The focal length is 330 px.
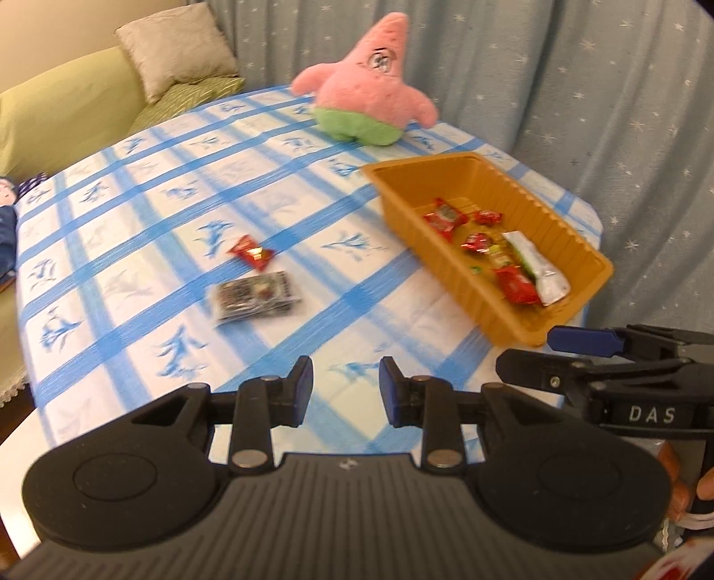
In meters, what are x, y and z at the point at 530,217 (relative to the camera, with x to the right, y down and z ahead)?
(0.250, -0.089, 0.399)

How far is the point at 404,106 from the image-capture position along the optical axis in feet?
1.624

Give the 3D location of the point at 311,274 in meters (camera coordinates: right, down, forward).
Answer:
(-0.038, -0.008, 0.351)

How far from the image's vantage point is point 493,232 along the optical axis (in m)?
0.434

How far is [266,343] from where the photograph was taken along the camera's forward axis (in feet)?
0.952

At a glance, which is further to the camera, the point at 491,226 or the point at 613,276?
the point at 613,276

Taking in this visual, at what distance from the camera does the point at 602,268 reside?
0.319 meters

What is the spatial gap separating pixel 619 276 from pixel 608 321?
144mm

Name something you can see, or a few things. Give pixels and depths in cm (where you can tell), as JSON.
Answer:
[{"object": "green sofa", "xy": [58, 116]}, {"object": "dark flat packet", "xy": [255, 297], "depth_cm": 29.7}, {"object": "small red candy", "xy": [252, 253], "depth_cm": 34.2}, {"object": "grey cushion", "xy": [174, 49], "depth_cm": 93.1}, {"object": "orange tray", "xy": [572, 236], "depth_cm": 35.2}, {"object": "starred blue curtain", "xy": [580, 80], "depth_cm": 48.9}]

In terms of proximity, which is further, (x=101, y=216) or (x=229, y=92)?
(x=229, y=92)

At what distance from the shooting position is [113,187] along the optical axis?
0.419 m

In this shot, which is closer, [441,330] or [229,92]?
[441,330]

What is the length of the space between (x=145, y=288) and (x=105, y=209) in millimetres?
193

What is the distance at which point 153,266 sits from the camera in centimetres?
33.2

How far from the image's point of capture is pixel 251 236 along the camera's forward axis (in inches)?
14.94

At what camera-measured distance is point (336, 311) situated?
1.061 feet

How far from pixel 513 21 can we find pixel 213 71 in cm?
113.6

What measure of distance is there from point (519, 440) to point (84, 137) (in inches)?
59.27
